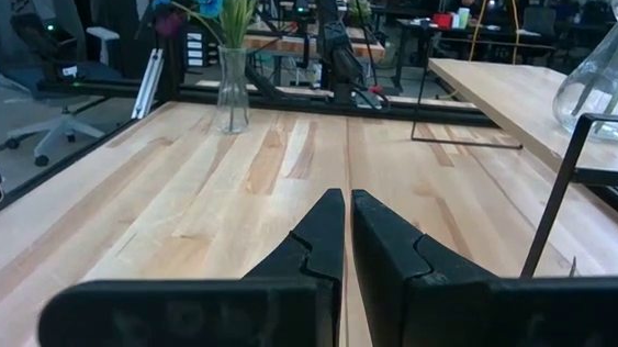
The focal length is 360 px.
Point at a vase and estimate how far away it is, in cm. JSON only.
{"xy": [233, 99], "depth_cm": 62.3}
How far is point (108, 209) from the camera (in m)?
0.396
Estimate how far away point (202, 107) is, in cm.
73.2
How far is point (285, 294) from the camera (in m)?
0.035
